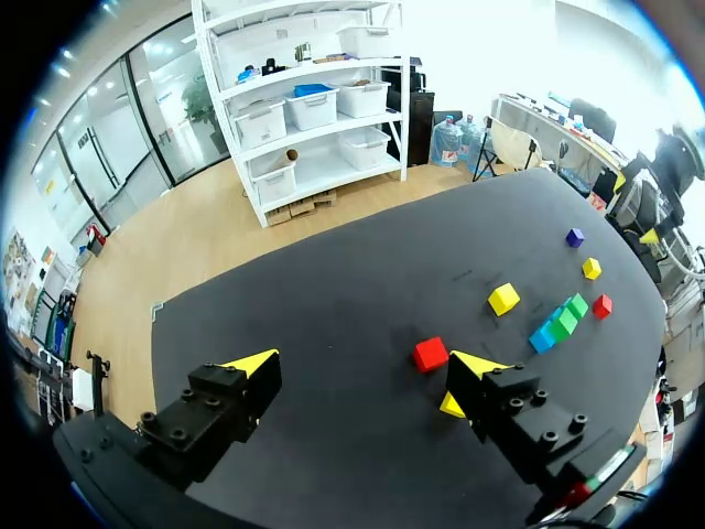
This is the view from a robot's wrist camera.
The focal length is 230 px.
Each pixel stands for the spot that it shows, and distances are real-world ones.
<question>I'm wondering how far pixel <486, 373> is from pixel <253, 373>.</question>
<answer>I get 9.1 centimetres.</answer>
<question>what depth is pixel <253, 373> at</question>
<answer>I'd say 7.9 centimetres.</answer>
<question>Which is at less depth: pixel <320, 436> or pixel <509, 408>?</question>
<answer>It's pixel <509, 408>.</answer>
<question>What's the distance from my viewpoint to pixel <302, 171>?</question>
<answer>Roughly 161.1 centimetres from the viewpoint.</answer>
<question>Compared with pixel <486, 373>, is pixel <378, 240> farther from the camera?</question>
<answer>Yes</answer>
